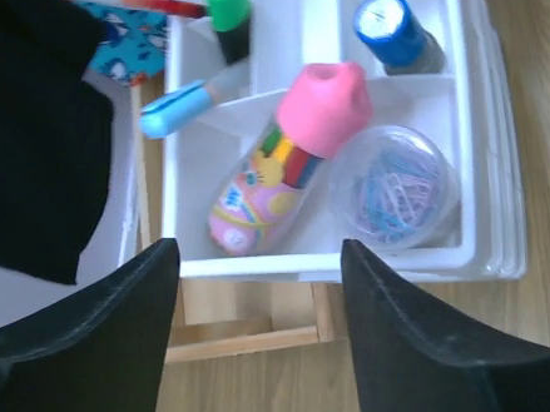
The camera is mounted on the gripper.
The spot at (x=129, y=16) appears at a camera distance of 21.5 in.
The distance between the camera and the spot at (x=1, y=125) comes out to 12.3 in.
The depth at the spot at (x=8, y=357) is 2.5 in.
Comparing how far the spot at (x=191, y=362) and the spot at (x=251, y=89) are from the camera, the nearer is the spot at (x=251, y=89).
